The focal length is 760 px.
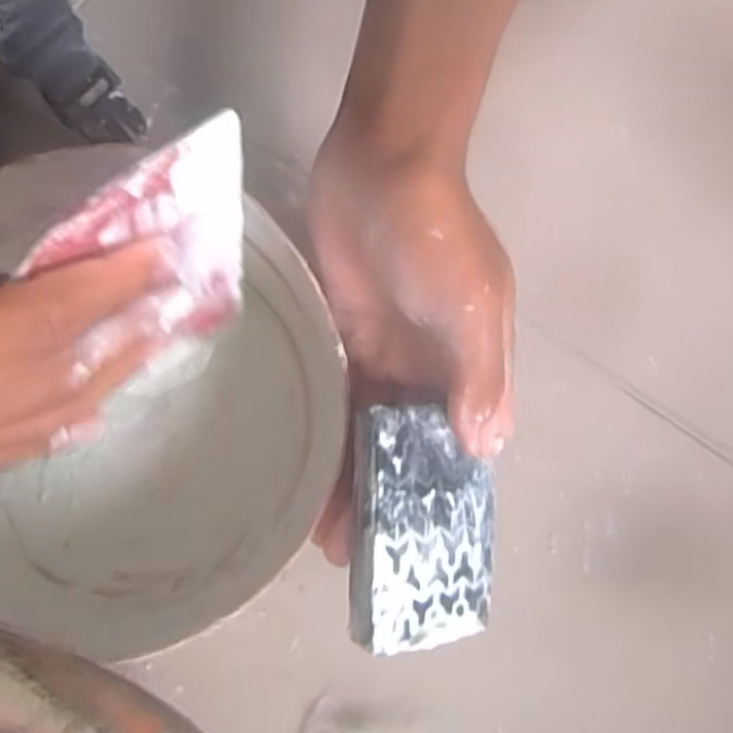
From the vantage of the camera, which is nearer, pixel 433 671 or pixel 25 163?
pixel 25 163

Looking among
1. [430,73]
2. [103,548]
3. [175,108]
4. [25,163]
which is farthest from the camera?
[175,108]

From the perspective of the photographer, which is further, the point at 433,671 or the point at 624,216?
the point at 624,216

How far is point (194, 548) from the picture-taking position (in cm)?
34.2

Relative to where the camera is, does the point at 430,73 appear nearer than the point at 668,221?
Yes

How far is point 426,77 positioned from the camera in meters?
0.27

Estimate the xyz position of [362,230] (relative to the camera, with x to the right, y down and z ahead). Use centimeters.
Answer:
(-0.1, -4.8, 26.7)

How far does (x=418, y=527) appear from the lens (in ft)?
0.90

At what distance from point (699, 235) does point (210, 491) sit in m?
0.28

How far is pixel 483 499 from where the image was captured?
0.29 m

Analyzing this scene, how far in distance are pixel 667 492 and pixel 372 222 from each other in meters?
0.21

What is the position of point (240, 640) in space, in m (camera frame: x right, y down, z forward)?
(-0.057, 0.123, 0.343)

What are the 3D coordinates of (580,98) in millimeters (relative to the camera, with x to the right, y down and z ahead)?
(111, -140, 398)

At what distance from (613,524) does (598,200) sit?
16.5 centimetres

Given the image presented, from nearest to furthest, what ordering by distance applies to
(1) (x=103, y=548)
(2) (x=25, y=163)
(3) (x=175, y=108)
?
(2) (x=25, y=163) → (1) (x=103, y=548) → (3) (x=175, y=108)

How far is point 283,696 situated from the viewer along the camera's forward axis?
338 millimetres

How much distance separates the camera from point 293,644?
13.50 inches

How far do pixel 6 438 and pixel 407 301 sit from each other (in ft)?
0.45

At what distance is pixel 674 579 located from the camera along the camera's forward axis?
14.01 inches

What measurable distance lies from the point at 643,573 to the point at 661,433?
0.07 metres

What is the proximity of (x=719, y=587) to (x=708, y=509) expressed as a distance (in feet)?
0.12

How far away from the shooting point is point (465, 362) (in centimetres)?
27.0

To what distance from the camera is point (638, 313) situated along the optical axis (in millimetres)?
388
